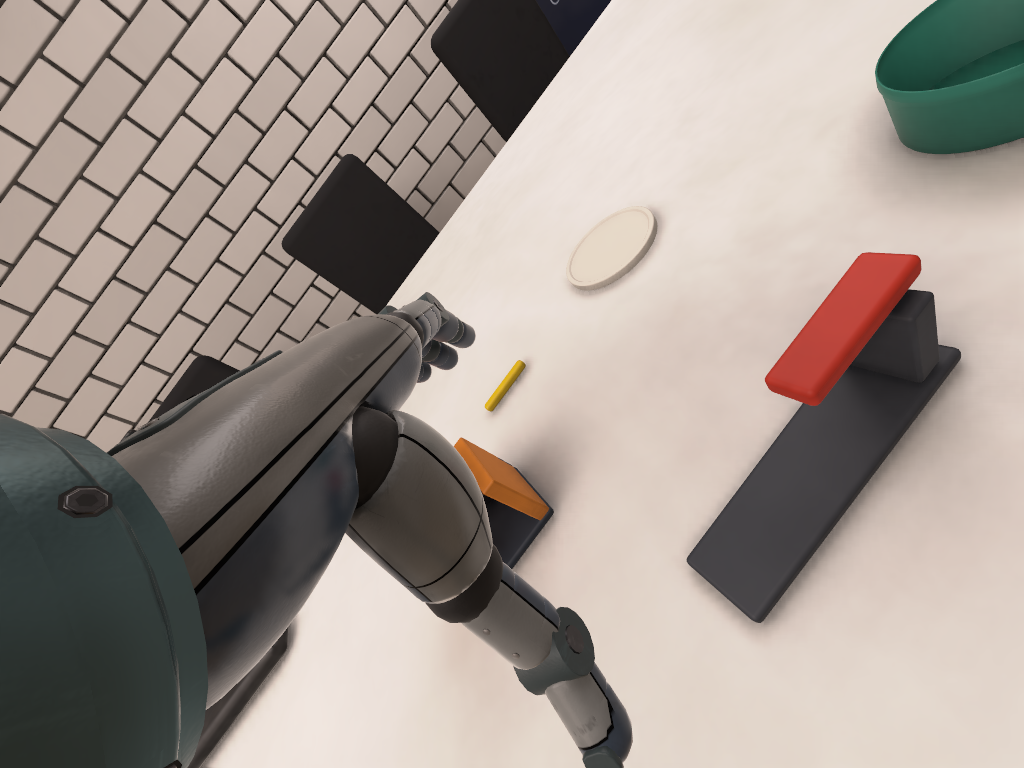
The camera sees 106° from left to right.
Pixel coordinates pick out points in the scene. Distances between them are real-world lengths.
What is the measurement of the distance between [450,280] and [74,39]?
199.0cm

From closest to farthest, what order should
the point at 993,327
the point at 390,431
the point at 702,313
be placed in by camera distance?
1. the point at 390,431
2. the point at 993,327
3. the point at 702,313

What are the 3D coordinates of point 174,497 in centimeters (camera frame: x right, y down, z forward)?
(-4.4, 1.5, 5.0)

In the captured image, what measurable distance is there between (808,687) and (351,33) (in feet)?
8.416

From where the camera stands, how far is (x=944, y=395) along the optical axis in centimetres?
19.3

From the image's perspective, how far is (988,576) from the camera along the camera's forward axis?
6.19 inches

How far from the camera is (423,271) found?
95.1 centimetres

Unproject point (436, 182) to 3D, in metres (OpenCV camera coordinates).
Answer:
(-0.426, -1.137, 2.187)

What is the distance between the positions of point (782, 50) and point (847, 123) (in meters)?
0.185

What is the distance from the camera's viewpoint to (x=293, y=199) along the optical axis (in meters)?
1.923

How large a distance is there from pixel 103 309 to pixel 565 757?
247.8cm

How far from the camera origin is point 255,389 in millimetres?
69

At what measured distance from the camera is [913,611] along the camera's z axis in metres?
0.166

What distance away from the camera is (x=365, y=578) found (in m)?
0.459

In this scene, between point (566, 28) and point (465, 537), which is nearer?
point (465, 537)

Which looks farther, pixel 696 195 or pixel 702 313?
pixel 696 195

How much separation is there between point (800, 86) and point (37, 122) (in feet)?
8.139

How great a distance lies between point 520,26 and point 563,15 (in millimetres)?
525

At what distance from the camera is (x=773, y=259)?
11.76 inches

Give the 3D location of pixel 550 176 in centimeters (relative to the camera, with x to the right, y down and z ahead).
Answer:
(6.9, -37.2, 69.6)

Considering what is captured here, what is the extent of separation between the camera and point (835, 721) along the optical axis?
6.51 inches

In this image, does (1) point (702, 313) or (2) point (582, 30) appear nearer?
(1) point (702, 313)

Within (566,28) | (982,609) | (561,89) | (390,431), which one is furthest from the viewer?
(566,28)
